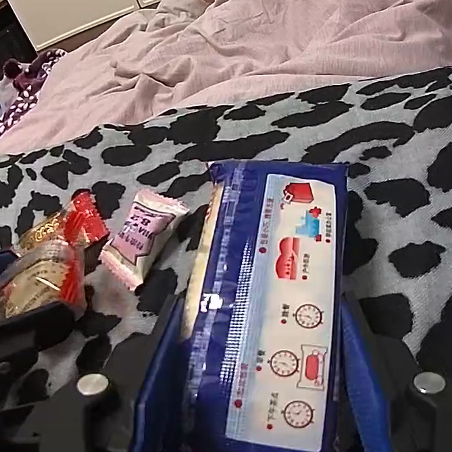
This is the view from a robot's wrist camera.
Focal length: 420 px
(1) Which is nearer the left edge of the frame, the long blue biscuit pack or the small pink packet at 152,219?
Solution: the small pink packet
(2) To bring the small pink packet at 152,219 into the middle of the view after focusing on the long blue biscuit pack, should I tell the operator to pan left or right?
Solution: left
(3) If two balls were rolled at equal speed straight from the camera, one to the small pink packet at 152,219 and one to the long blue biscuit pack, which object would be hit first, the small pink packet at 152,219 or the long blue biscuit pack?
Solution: the long blue biscuit pack
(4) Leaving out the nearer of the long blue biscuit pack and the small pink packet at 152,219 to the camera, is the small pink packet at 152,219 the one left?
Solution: yes
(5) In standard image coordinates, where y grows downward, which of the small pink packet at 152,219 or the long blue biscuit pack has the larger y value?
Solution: the long blue biscuit pack
